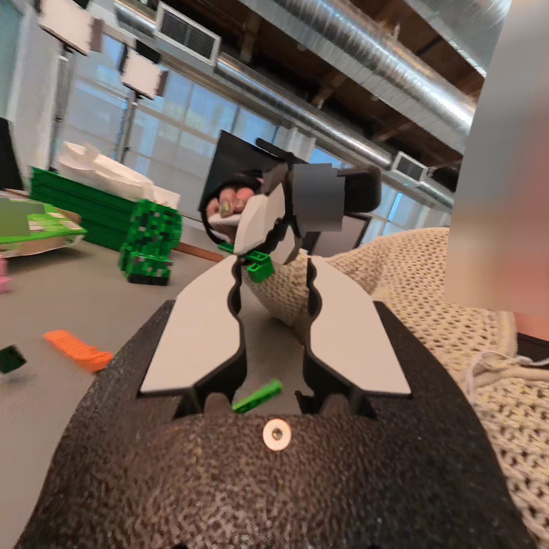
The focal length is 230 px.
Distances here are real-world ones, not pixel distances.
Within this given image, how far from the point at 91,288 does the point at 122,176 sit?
1.043ft

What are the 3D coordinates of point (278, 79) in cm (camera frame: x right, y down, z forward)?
(5.9, -296.8, 351.4)

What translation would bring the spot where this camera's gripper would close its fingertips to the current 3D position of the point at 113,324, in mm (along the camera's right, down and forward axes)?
(-187, 67, 123)

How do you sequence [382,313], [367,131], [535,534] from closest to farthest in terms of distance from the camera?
[382,313], [535,534], [367,131]

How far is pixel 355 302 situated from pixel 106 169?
63.5cm

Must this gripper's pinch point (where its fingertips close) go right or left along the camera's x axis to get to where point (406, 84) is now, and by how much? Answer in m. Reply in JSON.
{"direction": "right", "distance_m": 1.302}

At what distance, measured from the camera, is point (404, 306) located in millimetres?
270

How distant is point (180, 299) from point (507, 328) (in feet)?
0.86

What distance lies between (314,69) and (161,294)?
13.259 feet

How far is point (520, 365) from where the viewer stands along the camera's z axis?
173 mm

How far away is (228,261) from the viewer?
119 millimetres

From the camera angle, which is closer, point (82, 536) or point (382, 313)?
point (82, 536)

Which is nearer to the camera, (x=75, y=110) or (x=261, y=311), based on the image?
(x=261, y=311)

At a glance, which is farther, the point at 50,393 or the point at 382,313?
the point at 50,393

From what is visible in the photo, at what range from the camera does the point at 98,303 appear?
29.9 cm

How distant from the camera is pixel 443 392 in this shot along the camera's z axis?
0.06 m

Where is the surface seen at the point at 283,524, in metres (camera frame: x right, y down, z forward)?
(0.002, 0.042, 0.038)

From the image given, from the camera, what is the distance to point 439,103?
240.3 centimetres

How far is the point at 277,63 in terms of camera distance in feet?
10.88

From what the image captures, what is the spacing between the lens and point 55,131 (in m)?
1.37

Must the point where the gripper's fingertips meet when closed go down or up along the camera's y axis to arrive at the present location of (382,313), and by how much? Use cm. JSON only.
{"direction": "down", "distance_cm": 2.4}

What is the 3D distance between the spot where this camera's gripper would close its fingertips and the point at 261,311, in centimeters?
36.5

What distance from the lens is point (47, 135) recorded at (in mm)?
3128

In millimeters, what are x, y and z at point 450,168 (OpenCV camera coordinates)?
(3152, -1900, 4131)

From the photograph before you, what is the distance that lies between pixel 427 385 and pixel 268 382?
0.22 metres

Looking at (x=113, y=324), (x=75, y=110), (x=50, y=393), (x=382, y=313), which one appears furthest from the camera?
(x=75, y=110)

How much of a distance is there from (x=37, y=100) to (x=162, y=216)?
4318 mm
